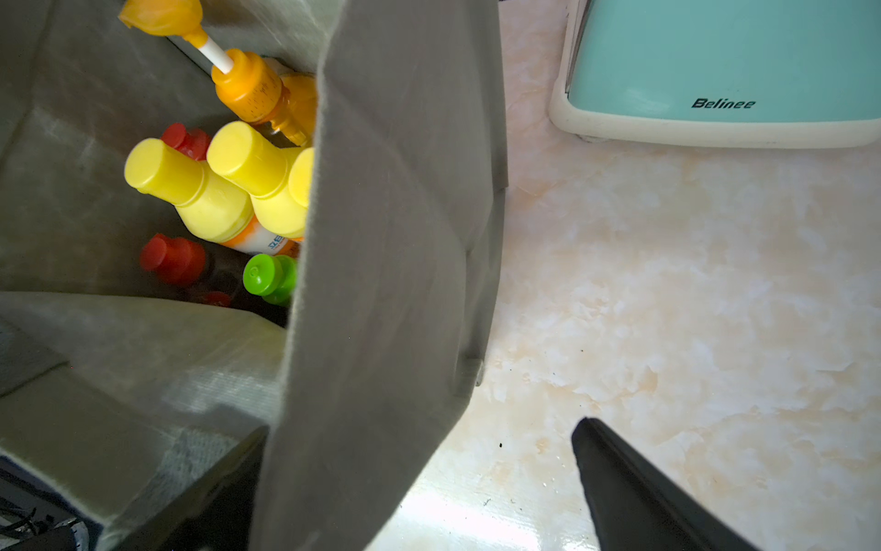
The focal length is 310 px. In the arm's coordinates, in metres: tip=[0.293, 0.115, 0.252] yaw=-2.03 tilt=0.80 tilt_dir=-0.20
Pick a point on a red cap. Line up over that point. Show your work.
Red cap: pixel (170, 257)
Going straight down, the gripper lands at: (490, 390)
Error right in the picture ≈ -0.188 m
Error up in the picture ≈ 0.082 m
Picture right, in the arm's axes = (cos(yaw), sin(yaw)) = (cos(-2.03), sin(-2.03)) = (-0.443, -0.896)
Picture up, in the arm's axes = (-sin(yaw), cos(yaw)) = (0.896, -0.443)
Move = error right * picture right + error up * picture up = -0.188 * (-0.443, -0.896) + 0.082 * (0.896, -0.443) = (0.157, 0.132) m
Target = tip + move = (0.293, 0.115) + (0.157, 0.132) = (0.450, 0.247) m
Length of the move = sqrt(0.157^2 + 0.132^2) = 0.205 m
Lined up before moving (within 0.02 m)? 0.205 >= 0.02, so no
